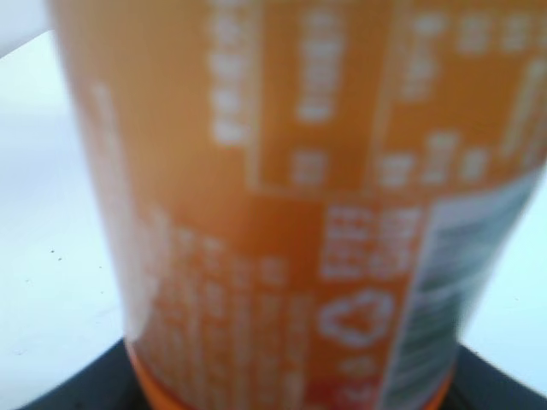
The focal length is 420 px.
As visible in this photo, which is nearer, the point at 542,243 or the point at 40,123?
the point at 542,243

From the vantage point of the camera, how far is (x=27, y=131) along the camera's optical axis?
347mm

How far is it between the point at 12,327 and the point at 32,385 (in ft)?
0.115

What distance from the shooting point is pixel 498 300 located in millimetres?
188

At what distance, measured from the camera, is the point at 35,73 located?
46.1cm

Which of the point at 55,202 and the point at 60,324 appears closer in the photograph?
the point at 60,324

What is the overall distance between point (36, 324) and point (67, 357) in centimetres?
2.7

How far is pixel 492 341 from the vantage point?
0.172m

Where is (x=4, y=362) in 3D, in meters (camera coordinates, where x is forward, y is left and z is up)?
(0.175, 0.111, -0.071)

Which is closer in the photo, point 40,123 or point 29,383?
point 29,383

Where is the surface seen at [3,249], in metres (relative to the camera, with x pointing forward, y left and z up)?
(0.232, 0.147, -0.032)

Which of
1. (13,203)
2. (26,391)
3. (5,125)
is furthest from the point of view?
(5,125)

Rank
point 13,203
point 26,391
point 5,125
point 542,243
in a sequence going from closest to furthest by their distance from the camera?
point 26,391 → point 542,243 → point 13,203 → point 5,125

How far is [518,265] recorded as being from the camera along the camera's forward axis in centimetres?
20.4

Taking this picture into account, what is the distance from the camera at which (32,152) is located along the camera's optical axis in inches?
12.59

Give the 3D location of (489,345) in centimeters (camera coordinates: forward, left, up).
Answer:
(17.1, -8.7, -6.2)

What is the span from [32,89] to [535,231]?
445mm

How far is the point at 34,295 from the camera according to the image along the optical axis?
0.205 metres

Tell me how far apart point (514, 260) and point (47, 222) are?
25.5cm

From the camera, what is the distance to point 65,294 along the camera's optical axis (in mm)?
205

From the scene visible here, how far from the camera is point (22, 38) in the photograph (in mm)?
598

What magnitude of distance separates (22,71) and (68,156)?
224 millimetres
